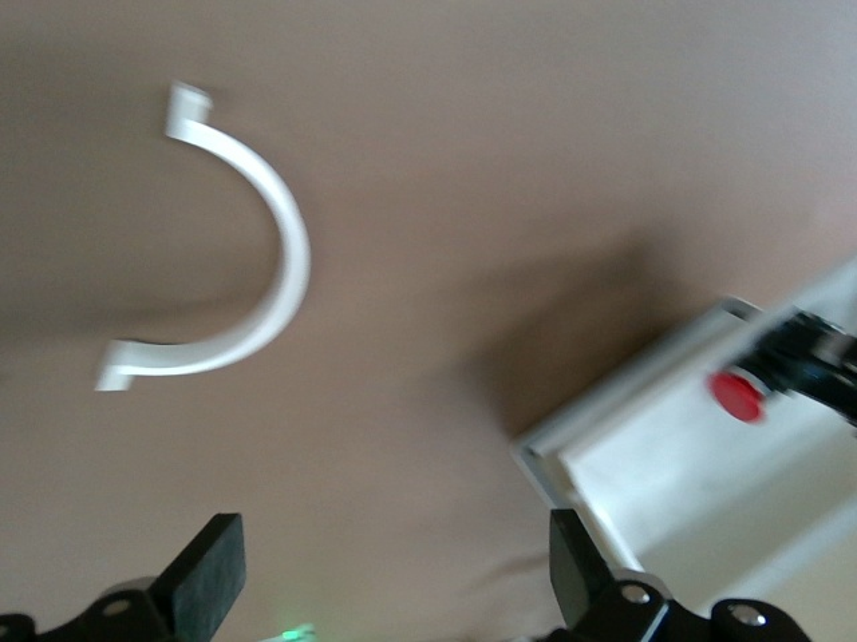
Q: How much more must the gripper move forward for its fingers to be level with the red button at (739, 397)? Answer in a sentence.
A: Projected onto the approach axis, the distance from the fingertips to the red button at (739, 397) comes to 25.3 centimeters.
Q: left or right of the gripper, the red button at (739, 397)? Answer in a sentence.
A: Aligning the TCP with the red button at (739, 397) requires a shift to the right.
